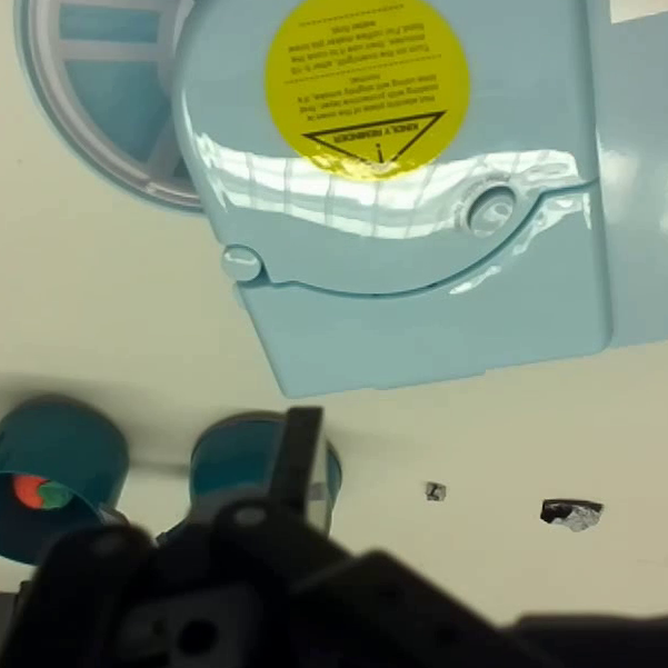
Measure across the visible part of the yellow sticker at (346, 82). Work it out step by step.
True size ~ 6.4 cm
Edges: (266, 82), (469, 82)
Apparent size = 469 - 266 = 203 px
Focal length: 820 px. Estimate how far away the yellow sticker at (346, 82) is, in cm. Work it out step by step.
Distance = focal length * true size / apparent size = 820 * 6.4 / 203 = 25.9 cm
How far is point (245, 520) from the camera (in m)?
0.11
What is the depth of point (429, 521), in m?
0.72
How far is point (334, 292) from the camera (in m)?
0.31
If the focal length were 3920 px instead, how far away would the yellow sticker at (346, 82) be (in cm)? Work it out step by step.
Distance = focal length * true size / apparent size = 3920 * 6.4 / 203 = 123.6 cm
